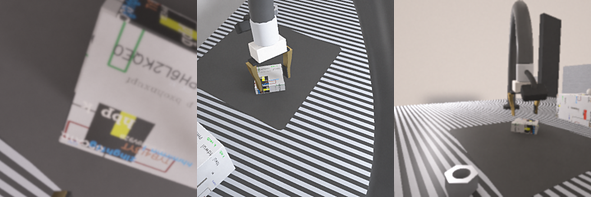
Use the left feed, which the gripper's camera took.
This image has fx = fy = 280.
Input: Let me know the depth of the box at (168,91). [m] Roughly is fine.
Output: 0.10 metres
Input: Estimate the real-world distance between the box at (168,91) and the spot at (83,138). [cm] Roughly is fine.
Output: 5 centimetres
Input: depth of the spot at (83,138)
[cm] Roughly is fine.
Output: 13 centimetres
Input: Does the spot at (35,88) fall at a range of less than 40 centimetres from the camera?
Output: yep
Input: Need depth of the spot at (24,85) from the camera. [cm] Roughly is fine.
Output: 15 centimetres
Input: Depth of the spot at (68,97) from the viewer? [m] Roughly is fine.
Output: 0.15 metres
